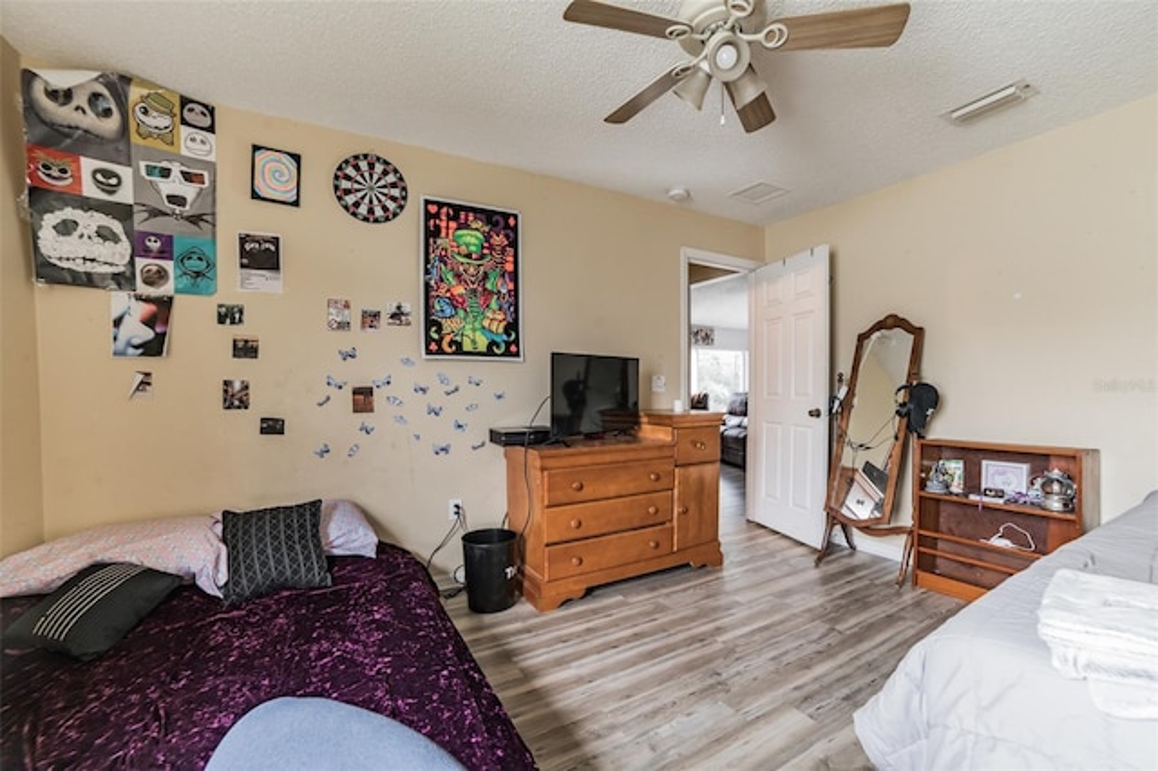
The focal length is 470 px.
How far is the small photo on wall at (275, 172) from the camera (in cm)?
235.4
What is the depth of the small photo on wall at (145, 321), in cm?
208.2
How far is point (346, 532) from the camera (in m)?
2.15
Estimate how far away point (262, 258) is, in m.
2.31
